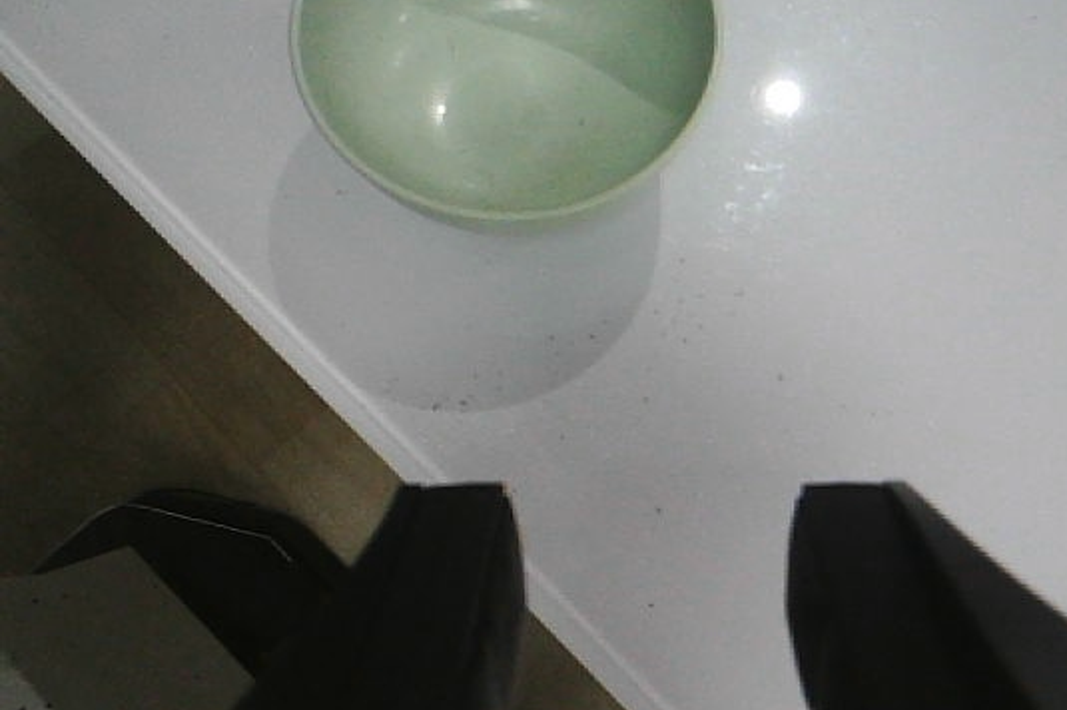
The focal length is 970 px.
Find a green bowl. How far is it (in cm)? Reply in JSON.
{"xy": [503, 18], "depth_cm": 34.7}
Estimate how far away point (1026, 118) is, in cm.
36.3
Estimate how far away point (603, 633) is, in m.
0.297
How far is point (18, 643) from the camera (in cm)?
64.8
